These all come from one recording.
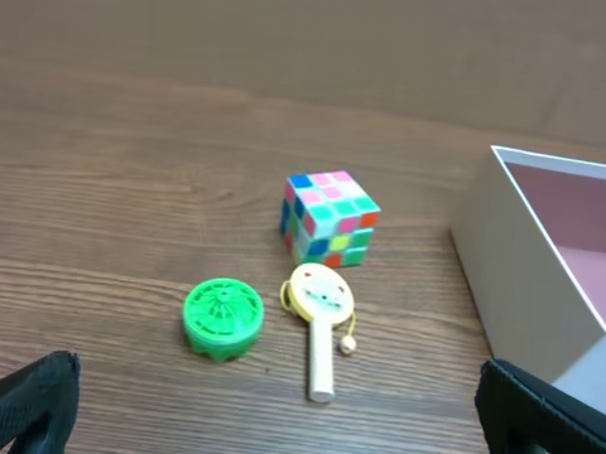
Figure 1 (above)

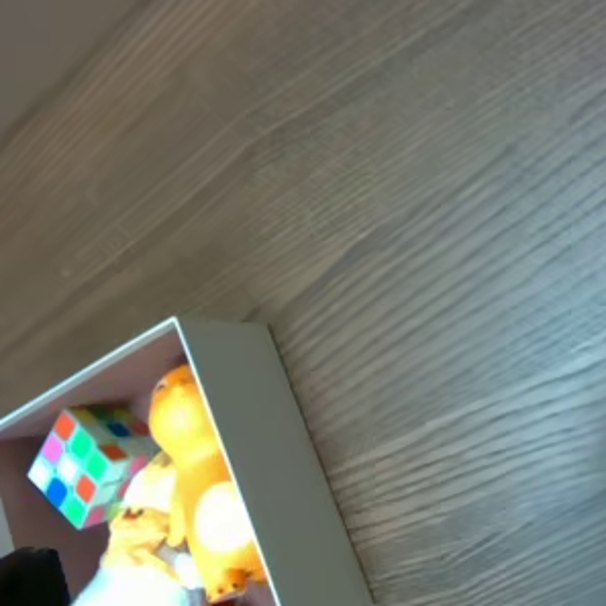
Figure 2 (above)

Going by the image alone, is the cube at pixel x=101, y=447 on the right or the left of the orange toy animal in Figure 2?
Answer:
Left
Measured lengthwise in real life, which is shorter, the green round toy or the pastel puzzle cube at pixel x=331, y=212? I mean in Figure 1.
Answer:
The green round toy
